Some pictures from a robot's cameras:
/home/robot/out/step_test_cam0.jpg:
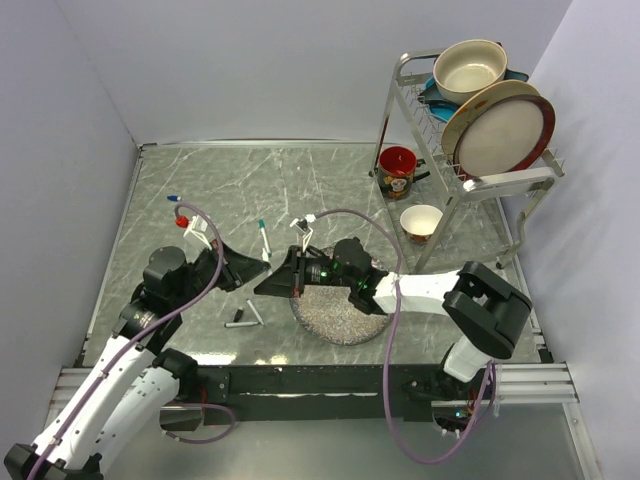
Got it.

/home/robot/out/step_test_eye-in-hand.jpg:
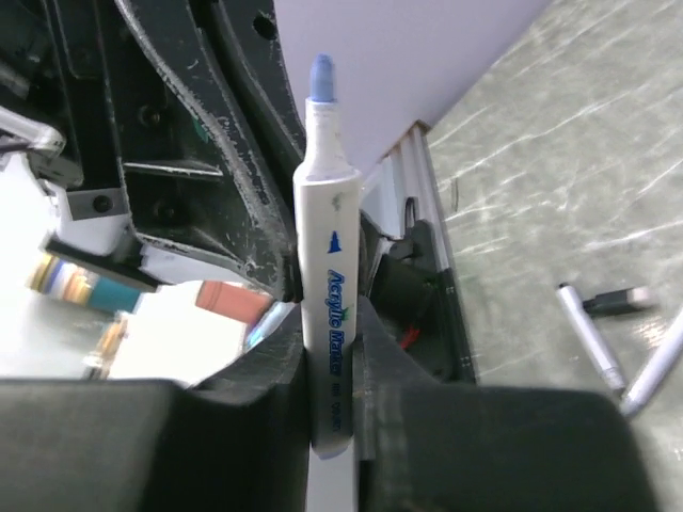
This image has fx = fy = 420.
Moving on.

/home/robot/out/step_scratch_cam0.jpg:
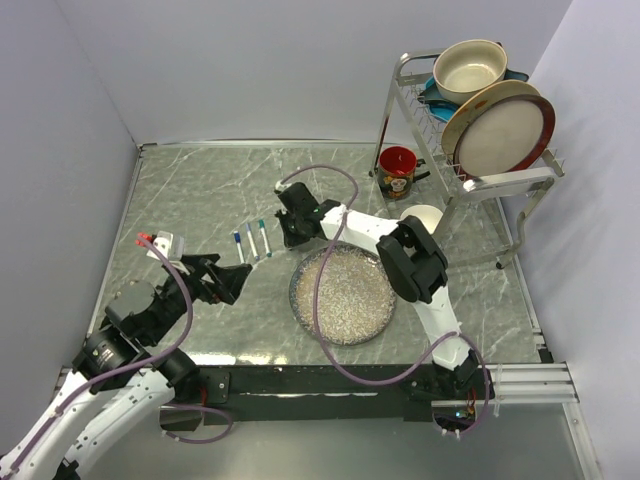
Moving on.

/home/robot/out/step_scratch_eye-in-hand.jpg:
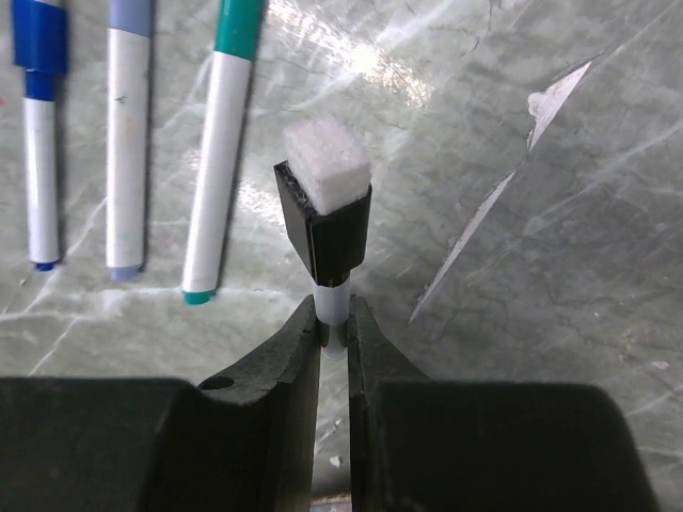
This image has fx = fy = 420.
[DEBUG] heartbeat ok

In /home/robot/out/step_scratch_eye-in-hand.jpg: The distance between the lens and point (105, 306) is 7.3 in.
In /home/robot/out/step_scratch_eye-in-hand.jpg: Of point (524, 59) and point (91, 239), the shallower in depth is point (524, 59).
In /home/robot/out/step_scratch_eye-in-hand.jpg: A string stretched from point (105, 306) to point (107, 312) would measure 0.1 in.
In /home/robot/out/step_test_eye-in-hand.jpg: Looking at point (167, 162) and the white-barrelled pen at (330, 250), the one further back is point (167, 162).
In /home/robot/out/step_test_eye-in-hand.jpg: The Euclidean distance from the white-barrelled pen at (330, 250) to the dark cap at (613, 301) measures 9.7 in.
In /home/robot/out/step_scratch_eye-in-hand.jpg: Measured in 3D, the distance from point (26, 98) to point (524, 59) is 6.9 in.
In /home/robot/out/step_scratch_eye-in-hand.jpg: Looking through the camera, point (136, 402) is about 1.3 in away.
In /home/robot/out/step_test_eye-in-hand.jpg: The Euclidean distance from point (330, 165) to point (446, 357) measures 12.7 in.
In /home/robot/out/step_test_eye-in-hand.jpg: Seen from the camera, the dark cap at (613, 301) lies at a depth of 10.3 in.
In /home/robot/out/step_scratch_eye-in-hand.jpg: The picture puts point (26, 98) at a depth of 6.1 in.
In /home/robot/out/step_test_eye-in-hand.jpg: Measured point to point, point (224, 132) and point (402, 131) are 22.2 in apart.
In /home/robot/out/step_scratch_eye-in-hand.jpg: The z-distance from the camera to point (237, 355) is 7.0 in.
